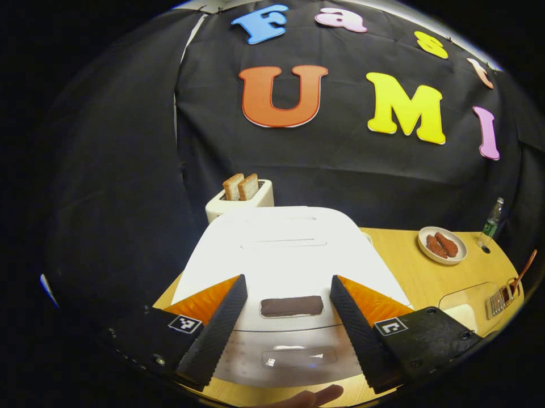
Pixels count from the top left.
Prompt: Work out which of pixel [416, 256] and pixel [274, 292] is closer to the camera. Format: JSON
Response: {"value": "pixel [274, 292]"}

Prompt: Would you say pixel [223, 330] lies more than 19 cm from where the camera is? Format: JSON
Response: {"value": false}

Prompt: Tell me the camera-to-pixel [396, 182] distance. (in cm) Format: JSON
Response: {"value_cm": 52.3}

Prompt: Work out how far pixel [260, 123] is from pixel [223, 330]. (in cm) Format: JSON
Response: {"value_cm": 60.0}

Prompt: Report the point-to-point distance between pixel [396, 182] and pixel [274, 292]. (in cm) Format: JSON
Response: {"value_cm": 59.8}

